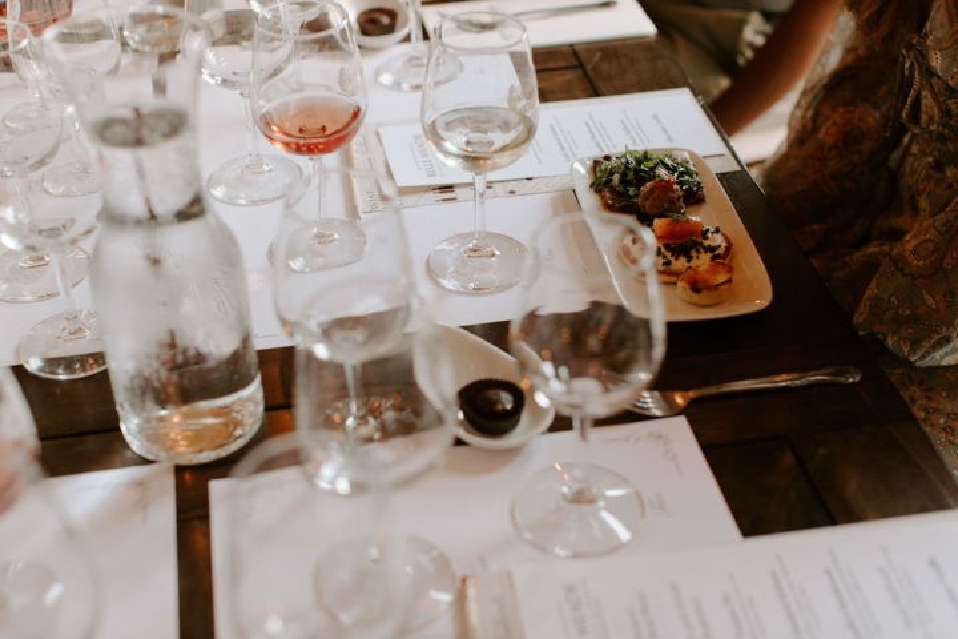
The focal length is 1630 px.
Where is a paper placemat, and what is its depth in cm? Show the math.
Position in the image: (490, 489)
Edge pixels: (214, 537), (713, 481)
Apparent size = sqrt((713 - 214)^2 + (537 - 481)^2) = 502 px
Actual size ≈ 30.4 cm
Distance from the camera = focal length * actual size / apparent size = 1630 * 30.4 / 502 = 98.7 cm
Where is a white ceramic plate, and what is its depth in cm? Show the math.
Position in the image: (711, 216)
Edge pixels: (578, 160), (769, 298)
Apparent size = sqrt((769 - 578)^2 + (298 - 160)^2) = 236 px
Actual size ≈ 16.9 cm
Distance from the camera = focal length * actual size / apparent size = 1630 * 16.9 / 236 = 116.7 cm
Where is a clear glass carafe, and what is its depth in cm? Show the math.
Position in the image: (160, 241)
Edge pixels: (120, 9), (200, 461)
Apparent size = sqrt((200 - 120)^2 + (461 - 9)^2) = 459 px
Actual size ≈ 27.3 cm
Distance from the camera = focal length * actual size / apparent size = 1630 * 27.3 / 459 = 96.9 cm
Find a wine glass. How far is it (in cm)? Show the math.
Position in the image: (587, 372)
Edge pixels: (574, 555), (598, 212)
Apparent size = sqrt((598 - 574)^2 + (555 - 212)^2) = 344 px
Actual size ≈ 20.7 cm
Distance from the camera = focal length * actual size / apparent size = 1630 * 20.7 / 344 = 98.1 cm
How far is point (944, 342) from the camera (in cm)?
127.2
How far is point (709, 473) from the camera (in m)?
1.003
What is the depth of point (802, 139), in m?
1.564
